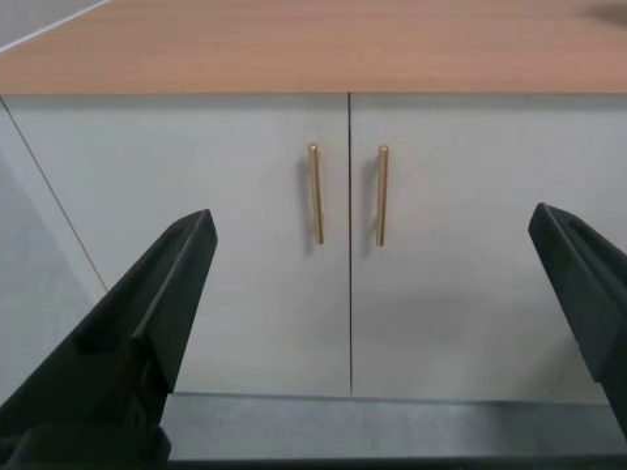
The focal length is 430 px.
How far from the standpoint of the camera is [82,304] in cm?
75.1

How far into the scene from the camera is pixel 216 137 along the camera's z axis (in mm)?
535

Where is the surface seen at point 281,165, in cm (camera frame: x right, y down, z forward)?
(-4.0, -9.0, 55.5)

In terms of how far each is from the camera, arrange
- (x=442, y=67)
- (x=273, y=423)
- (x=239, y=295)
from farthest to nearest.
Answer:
1. (x=273, y=423)
2. (x=239, y=295)
3. (x=442, y=67)

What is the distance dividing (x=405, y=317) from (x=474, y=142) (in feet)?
1.163

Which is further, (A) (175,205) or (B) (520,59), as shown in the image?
(A) (175,205)

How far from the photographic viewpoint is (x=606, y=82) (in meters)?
0.437

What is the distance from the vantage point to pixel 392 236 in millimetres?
622

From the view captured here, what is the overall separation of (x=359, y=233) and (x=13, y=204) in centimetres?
48.0

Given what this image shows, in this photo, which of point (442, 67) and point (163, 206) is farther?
point (163, 206)

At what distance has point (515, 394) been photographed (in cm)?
90.2

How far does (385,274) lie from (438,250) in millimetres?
95

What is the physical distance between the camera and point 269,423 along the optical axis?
1035 millimetres

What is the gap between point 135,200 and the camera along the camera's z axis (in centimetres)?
61.5

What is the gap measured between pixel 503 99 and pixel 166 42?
17.69 inches

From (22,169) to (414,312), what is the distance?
0.628 m

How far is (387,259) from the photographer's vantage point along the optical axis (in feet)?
2.140

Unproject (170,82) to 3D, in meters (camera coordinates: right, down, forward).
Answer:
(-0.158, -0.169, 0.484)

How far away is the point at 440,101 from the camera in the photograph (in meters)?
0.475

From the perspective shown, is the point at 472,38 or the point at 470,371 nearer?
the point at 472,38

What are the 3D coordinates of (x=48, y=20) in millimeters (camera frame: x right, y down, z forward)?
(-402, -328, 673)

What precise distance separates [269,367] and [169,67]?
0.613 metres

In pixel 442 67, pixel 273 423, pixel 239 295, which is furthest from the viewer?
pixel 273 423
